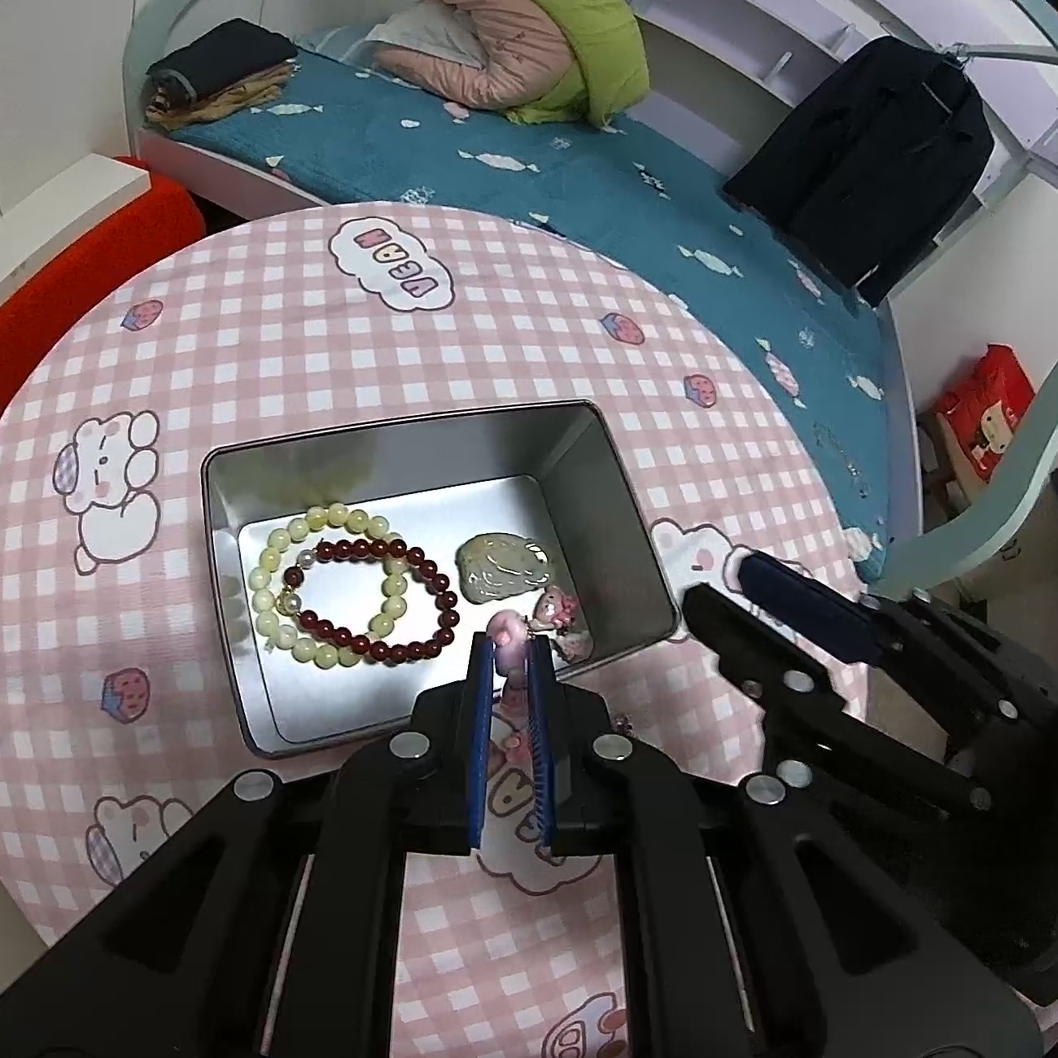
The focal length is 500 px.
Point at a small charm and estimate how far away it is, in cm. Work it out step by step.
Location: (496, 563)
Edges: (459, 572), (548, 557)
Apparent size = √((548 − 459)² + (572 − 557)²) = 90 px
True size ≈ 4.0 cm
Depth = focal length × true size / apparent size = 500 × 4.0 / 90 = 22.2 cm
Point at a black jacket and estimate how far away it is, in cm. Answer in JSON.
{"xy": [844, 200], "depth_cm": 88.8}
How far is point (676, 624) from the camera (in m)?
0.163
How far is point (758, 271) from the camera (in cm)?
98.8
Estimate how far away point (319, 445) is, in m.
0.154
